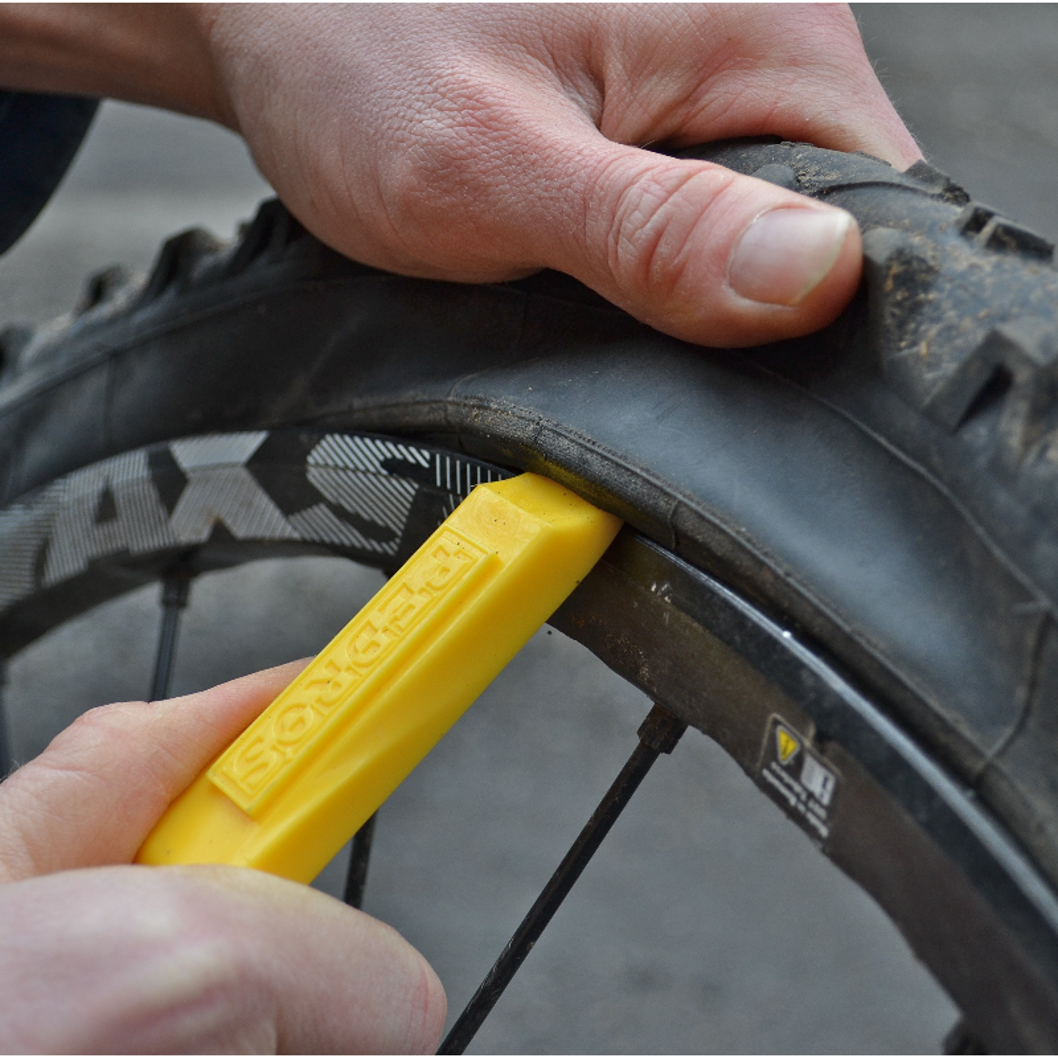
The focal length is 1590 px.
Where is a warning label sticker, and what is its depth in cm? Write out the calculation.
Location: (798, 779)
Edge pixels: (769, 722), (828, 836)
Size in the image = √((828 − 769)² + (836 − 722)²) = 128 px
Physical size ≈ 1.7 cm
Depth = focal length × physical size ÷ size in the image = 1590 × 1.7 ÷ 128 = 21.1 cm
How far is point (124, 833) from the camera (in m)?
0.23
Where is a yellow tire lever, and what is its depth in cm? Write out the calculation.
Location: (386, 684)
Edge pixels: (140, 862), (577, 497)
Size in the image = √((577 − 140)² + (862 − 497)²) = 569 px
Physical size ≈ 8.0 cm
Depth = focal length × physical size ÷ size in the image = 1590 × 8.0 ÷ 569 = 22.4 cm
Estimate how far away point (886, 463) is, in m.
0.21
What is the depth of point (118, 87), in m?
0.37
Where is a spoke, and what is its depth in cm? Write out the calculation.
Location: (169, 628)
Edge pixels: (158, 701), (180, 565)
Size in the image = √((180 − 158)² + (701 − 565)²) = 138 px
Physical size ≈ 3.0 cm
Depth = focal length × physical size ÷ size in the image = 1590 × 3.0 ÷ 138 = 34.6 cm
